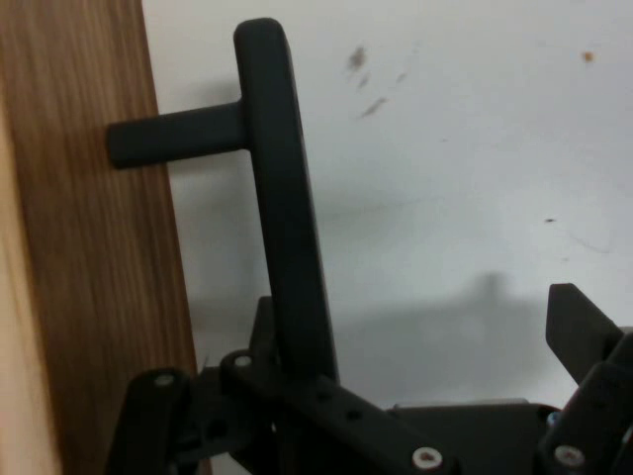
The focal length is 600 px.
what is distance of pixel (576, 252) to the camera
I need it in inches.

8.5 in

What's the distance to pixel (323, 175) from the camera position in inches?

8.9 in

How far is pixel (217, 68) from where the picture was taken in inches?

9.0 in

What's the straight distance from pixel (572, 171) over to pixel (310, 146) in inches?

3.8 in

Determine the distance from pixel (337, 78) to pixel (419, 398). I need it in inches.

4.9 in

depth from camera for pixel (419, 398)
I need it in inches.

8.8 in

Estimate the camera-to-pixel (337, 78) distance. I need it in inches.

8.9 in

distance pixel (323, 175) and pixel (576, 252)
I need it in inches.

3.8 in

